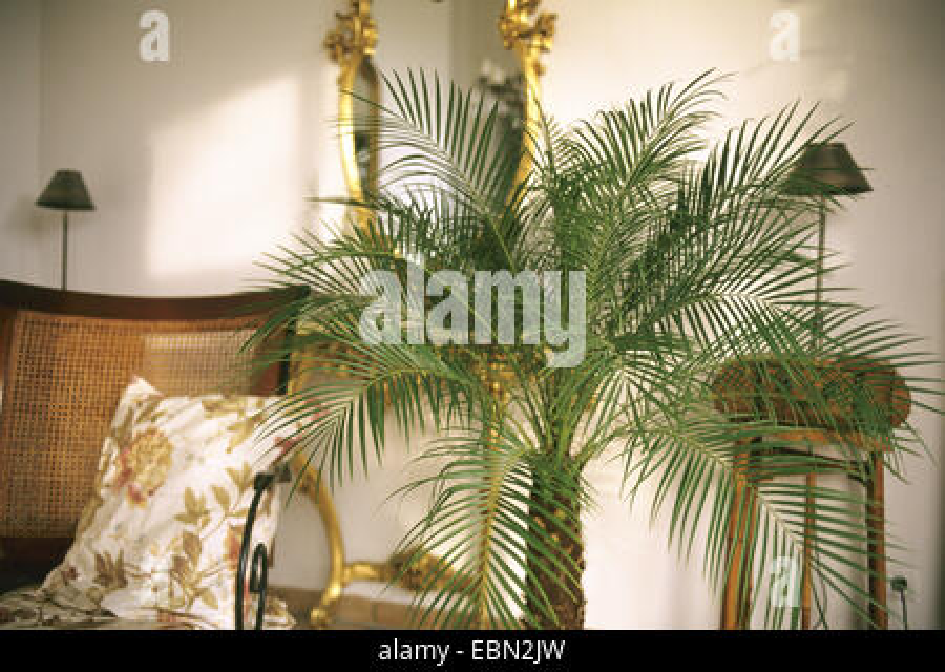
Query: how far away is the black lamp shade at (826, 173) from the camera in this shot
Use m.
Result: Maybe 1.9 m.
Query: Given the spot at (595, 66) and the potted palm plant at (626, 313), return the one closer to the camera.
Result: The potted palm plant at (626, 313) is in front.
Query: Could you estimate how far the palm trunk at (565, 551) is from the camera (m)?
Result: The camera is 1.7 m from the palm trunk at (565, 551).
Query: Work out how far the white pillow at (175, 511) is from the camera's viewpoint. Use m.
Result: The depth is 1.7 m.
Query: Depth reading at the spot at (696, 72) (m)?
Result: Close to 2.1 m.
